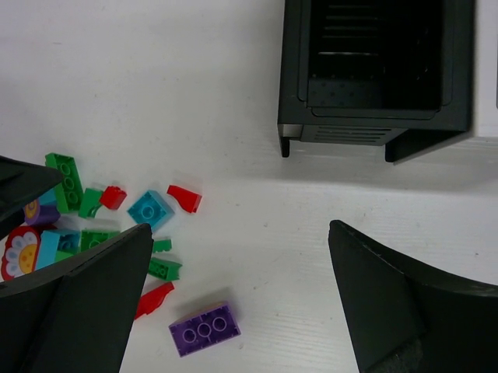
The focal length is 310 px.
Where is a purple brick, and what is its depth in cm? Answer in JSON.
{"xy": [212, 326], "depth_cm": 29.2}
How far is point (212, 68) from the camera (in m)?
0.326
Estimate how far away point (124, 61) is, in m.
0.340
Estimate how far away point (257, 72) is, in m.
0.319
